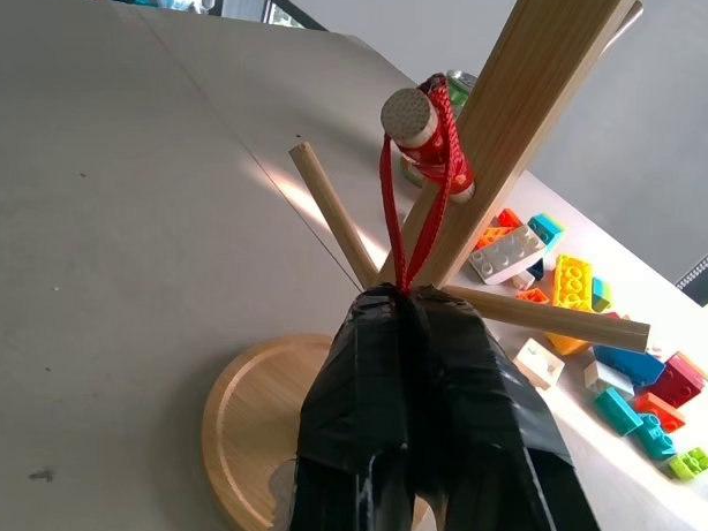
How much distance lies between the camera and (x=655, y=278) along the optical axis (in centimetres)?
62.2

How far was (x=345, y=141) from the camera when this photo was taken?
522 mm

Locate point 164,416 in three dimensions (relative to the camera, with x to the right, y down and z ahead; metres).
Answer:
(-0.092, 0.074, 0.220)

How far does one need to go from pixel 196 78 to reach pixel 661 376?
0.54 m

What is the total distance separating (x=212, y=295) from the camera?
0.28 meters

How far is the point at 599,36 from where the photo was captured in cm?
10.8

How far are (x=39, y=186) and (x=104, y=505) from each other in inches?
8.53

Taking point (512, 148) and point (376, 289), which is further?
point (512, 148)

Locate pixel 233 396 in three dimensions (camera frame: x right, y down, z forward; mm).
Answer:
(-63, 69, 238)

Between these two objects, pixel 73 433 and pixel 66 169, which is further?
pixel 66 169

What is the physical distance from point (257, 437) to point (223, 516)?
0.04 m

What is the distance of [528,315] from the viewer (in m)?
0.14

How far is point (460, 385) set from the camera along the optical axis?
64 mm

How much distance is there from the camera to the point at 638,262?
2.099 ft

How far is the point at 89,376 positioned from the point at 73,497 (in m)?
0.06

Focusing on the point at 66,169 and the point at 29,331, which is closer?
the point at 29,331

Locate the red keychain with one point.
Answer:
(453, 168)

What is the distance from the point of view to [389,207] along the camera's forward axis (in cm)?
12.3
